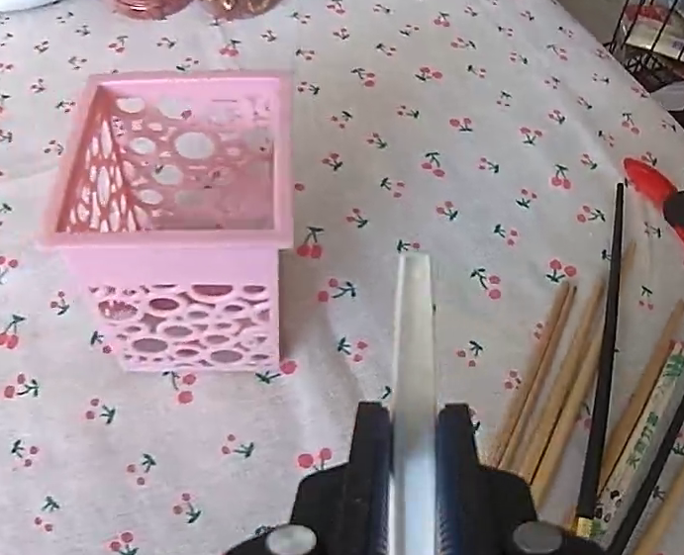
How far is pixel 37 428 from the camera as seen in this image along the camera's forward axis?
0.229 meters

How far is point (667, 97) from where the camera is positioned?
506mm

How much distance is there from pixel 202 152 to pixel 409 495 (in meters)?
0.166

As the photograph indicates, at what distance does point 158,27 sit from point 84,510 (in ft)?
0.975

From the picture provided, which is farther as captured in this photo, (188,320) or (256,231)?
(188,320)

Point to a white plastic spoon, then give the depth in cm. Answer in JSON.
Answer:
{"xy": [411, 538], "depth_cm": 11.5}

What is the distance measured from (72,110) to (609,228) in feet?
1.028

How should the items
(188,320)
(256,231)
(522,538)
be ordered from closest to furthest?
(522,538)
(256,231)
(188,320)

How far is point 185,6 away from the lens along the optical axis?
38.1 cm

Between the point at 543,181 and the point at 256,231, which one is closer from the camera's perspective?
the point at 256,231

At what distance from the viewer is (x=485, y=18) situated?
409mm

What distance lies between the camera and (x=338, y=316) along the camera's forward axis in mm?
272

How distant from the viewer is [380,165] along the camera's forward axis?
1.059ft

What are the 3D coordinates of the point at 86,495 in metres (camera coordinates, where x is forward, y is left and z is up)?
(0.218, 0.104, -0.086)

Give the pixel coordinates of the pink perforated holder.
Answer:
[176,222]

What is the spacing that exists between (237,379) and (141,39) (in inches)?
9.35

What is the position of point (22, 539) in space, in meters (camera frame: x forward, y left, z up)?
(0.204, 0.131, -0.104)

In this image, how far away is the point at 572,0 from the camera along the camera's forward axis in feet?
3.218

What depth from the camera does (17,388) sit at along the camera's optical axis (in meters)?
0.237
